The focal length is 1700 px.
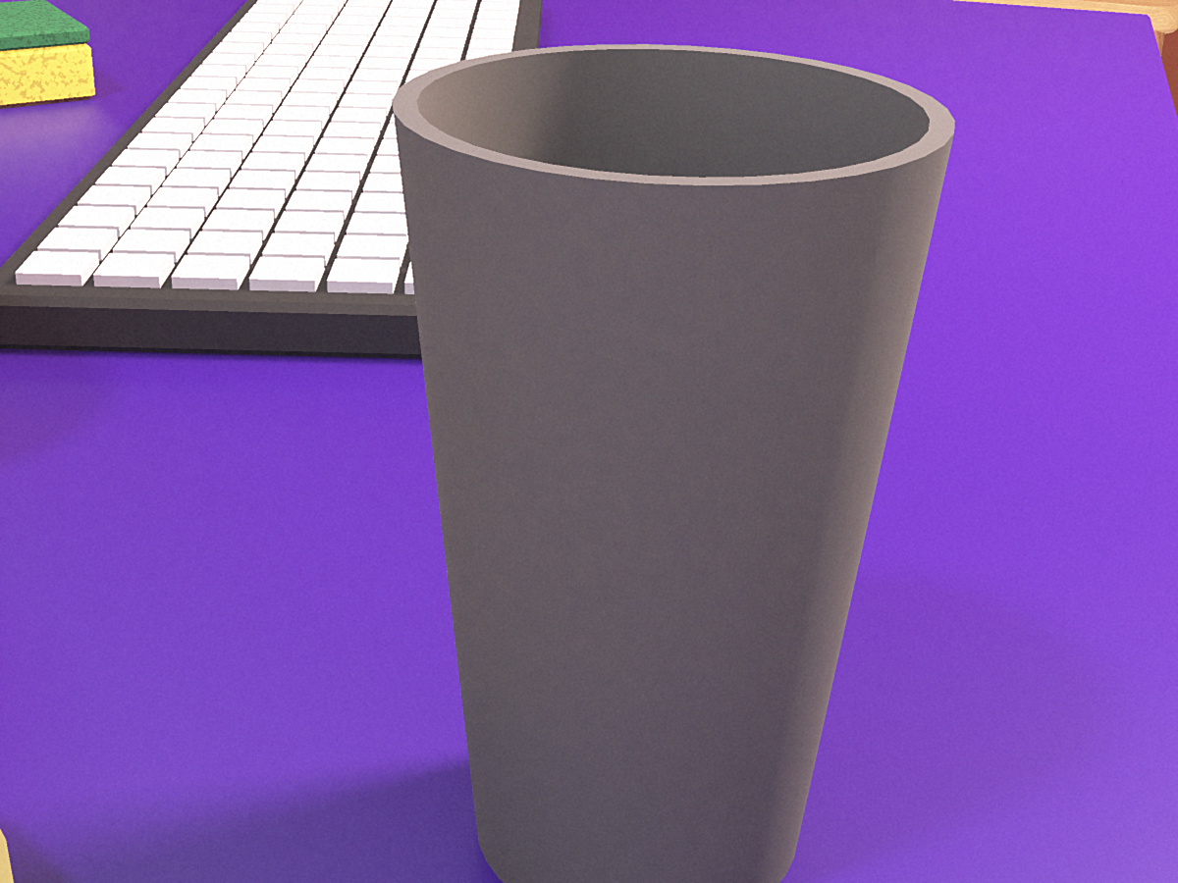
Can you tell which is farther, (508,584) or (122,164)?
(122,164)

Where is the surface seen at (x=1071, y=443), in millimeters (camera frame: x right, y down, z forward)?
(109, 1, 383)

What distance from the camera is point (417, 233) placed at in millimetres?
202

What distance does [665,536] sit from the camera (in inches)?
7.89

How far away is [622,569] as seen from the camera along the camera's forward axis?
203 mm

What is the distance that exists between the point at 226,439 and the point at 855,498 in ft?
0.64

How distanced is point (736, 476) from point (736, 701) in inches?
1.35

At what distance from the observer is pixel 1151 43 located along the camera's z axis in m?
0.78

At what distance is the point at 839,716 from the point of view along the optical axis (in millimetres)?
283

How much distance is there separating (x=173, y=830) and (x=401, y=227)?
23.5 centimetres

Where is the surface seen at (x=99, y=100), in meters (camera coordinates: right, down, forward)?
(-0.183, -0.127, 0.636)

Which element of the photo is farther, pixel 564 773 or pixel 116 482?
pixel 116 482

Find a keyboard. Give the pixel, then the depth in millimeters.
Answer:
[256,192], 480 millimeters

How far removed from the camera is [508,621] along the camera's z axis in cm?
21.6

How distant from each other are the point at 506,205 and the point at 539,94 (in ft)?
0.17

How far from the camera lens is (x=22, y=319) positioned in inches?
16.16

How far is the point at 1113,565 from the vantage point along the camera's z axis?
1.090ft

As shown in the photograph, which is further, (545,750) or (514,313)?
(545,750)
